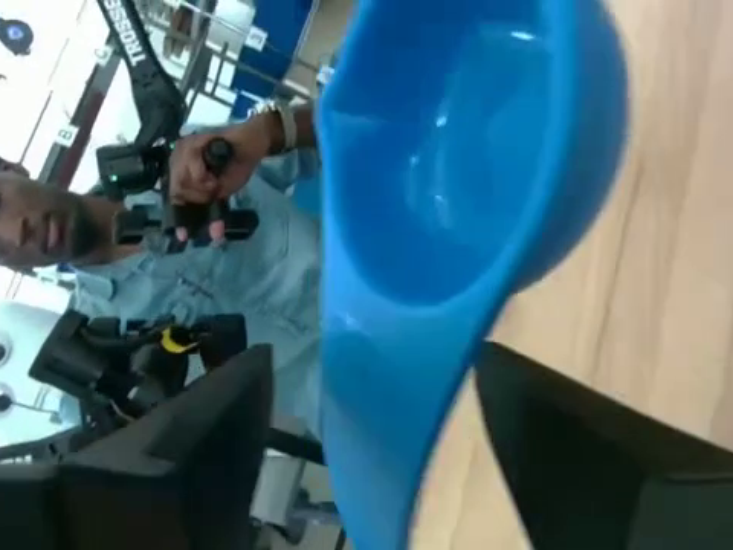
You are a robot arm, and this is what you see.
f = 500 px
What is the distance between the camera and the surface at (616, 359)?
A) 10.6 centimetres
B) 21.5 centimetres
B
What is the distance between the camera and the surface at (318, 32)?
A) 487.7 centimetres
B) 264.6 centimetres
B
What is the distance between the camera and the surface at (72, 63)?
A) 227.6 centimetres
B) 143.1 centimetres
A
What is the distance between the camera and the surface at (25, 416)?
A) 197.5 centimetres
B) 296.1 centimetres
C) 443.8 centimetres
A
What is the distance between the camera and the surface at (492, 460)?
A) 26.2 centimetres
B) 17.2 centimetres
A
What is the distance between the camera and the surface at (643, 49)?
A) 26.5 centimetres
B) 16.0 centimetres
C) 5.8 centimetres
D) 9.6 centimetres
A
